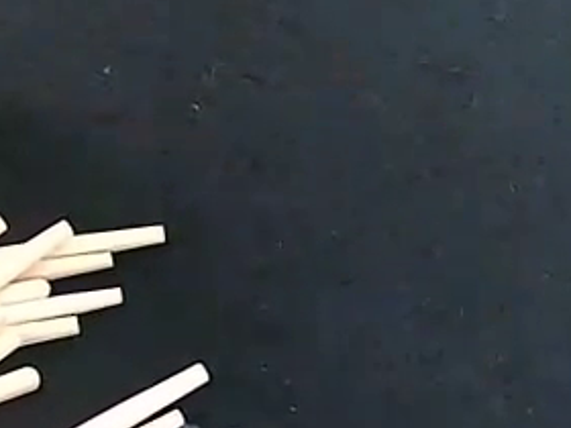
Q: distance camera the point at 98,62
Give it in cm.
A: 26.7 cm
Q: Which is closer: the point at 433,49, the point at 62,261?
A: The point at 62,261
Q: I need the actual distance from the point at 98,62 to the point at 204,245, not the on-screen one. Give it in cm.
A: 6.9 cm
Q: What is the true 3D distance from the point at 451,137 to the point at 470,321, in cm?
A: 5.7 cm
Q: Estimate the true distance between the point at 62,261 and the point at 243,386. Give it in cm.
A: 5.4 cm
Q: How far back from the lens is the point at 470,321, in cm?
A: 22.3 cm
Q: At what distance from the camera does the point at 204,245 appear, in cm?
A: 23.2 cm
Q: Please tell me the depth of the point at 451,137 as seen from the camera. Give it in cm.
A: 25.6 cm
